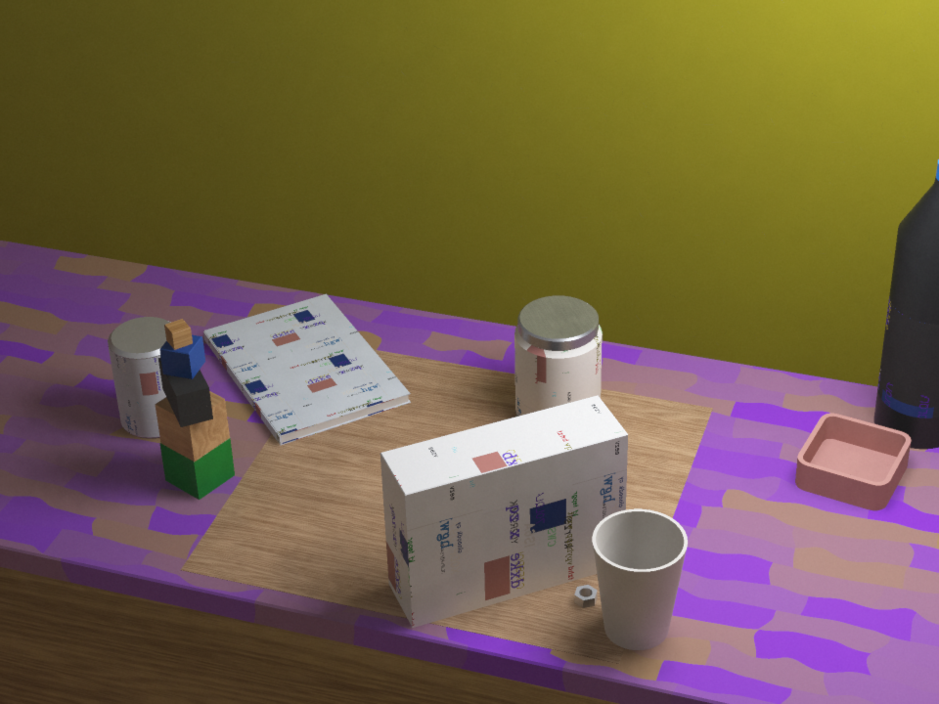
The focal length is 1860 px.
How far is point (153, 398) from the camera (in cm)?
192.0
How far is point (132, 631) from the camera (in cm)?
264.9
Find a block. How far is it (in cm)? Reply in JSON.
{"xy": [188, 398], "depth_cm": 179.1}
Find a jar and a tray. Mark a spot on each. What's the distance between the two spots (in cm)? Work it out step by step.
Jar: at (557, 354), depth ≈ 187.7 cm
Tray: at (853, 462), depth ≈ 188.9 cm
Offset across the image ≈ 32.1 cm
Depth offset = 188.9 - 187.7 = 1.2 cm
Total distance = √(offset across the image² + depth offset²) = √(32.1² + 1.2²) = 32.1 cm
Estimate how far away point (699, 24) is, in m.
2.094
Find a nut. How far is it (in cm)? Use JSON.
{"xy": [583, 594], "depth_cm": 173.9}
